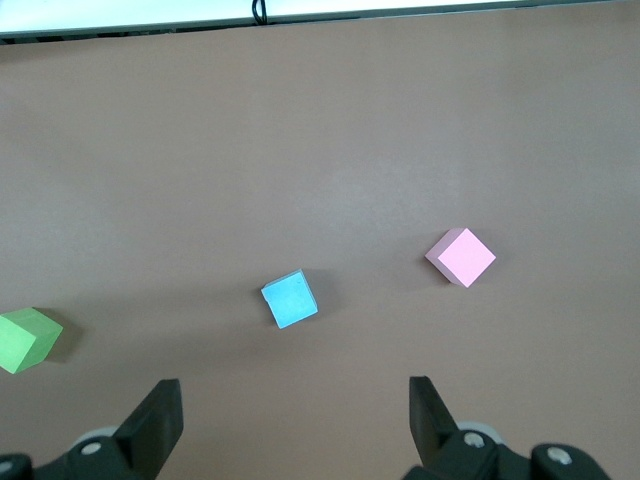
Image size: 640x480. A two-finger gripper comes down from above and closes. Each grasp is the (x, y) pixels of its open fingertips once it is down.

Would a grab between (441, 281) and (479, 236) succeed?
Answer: Yes

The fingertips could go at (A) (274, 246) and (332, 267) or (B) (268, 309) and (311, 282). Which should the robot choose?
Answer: B

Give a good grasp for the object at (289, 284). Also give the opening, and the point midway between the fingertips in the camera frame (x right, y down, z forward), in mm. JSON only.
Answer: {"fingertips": [[266, 308], [316, 285]], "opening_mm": 80, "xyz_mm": [-46, 81, 567]}

